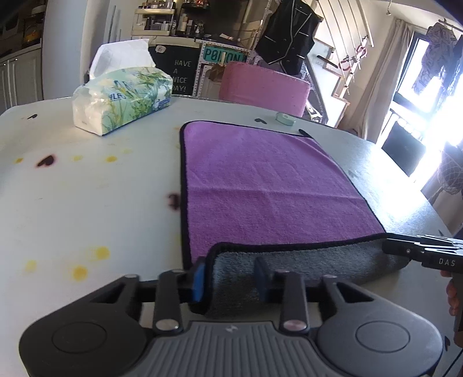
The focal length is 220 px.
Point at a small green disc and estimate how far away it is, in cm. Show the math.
Location: (285, 119)
Opposite edges: (275, 115), (294, 123)
Apparent size = √((294 - 275)² + (123 - 115)²) = 21 px
Physical size ≈ 4.6 cm
Distance from the camera = focal length · physical size / apparent size = 220 · 4.6 / 21 = 48.2 cm
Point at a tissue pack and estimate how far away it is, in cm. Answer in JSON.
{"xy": [121, 98], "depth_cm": 25.0}
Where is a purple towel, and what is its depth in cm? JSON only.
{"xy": [260, 185], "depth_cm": 26.2}
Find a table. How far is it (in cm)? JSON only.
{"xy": [86, 203], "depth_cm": 18.4}
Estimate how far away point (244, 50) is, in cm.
142.3
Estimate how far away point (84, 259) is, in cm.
14.5
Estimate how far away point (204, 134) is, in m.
0.32
